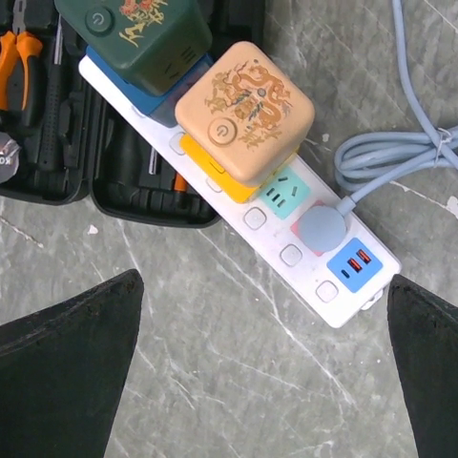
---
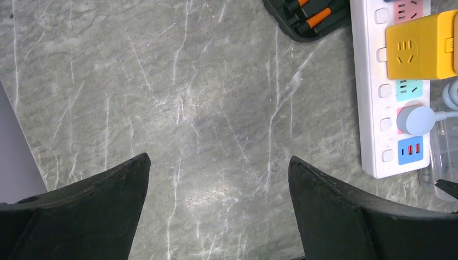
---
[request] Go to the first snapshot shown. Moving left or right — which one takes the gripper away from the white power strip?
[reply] Left.
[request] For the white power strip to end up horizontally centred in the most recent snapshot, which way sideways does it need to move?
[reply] Left.
